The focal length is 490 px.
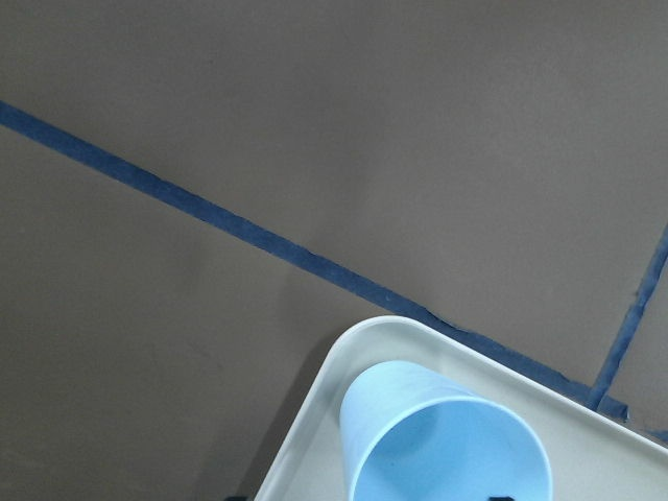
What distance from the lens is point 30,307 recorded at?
0.227 metres

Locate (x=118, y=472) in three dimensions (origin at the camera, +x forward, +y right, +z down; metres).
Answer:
(0.238, -0.106, 0.108)

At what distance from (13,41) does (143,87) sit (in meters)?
0.060

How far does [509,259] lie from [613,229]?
0.203 ft

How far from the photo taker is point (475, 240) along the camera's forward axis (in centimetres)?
25.5

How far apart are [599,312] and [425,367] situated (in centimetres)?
10.7

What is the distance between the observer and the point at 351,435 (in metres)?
0.197

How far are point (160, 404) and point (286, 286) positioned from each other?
3.33 inches

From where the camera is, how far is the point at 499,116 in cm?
25.2

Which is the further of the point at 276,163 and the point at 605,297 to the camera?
the point at 605,297

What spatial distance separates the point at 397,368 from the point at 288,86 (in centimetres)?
14.5

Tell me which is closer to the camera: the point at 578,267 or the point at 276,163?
the point at 276,163

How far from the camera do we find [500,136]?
25.3cm

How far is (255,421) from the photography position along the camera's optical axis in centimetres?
24.5

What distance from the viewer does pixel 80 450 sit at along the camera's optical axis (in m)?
0.235

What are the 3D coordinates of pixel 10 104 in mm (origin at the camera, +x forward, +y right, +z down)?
(220, -147, -68)

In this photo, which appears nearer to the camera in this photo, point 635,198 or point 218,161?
point 218,161

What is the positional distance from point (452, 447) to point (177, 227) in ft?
0.559

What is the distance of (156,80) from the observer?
0.228 metres

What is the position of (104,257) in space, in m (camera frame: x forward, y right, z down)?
(0.230, -0.109, 0.002)

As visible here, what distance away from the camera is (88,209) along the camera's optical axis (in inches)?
8.97
